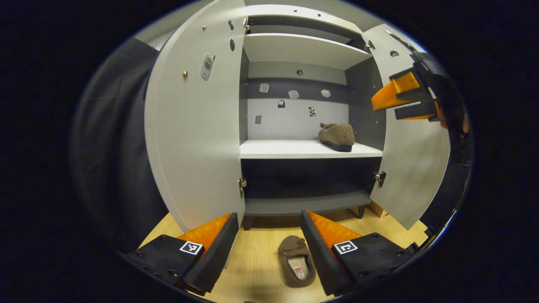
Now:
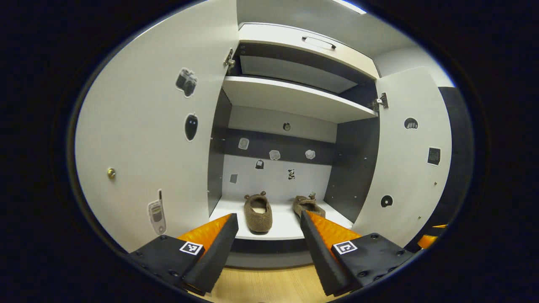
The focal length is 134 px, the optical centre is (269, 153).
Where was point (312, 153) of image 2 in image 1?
[327, 92]
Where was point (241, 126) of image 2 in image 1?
[259, 75]
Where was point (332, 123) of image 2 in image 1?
[340, 70]
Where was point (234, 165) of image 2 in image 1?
[258, 107]
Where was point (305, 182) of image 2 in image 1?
[326, 118]
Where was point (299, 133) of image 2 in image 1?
[312, 77]
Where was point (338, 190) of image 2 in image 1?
[359, 125]
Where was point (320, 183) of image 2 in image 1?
[341, 119]
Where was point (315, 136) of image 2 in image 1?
[327, 79]
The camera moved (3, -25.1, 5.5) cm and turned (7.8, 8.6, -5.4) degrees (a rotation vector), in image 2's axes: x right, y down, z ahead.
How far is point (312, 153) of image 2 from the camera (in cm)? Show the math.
Match in image 1: (327, 92)
Lens distortion: too large to triangulate
Estimated depth ≈ 64.6 cm
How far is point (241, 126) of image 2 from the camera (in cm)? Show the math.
Match in image 1: (259, 75)
Lens distortion: too large to triangulate
Estimated depth ≈ 58.6 cm
